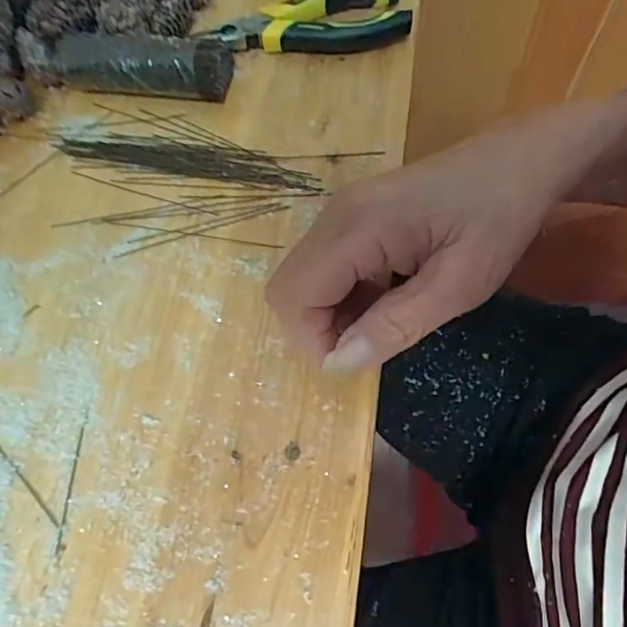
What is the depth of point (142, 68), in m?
0.31
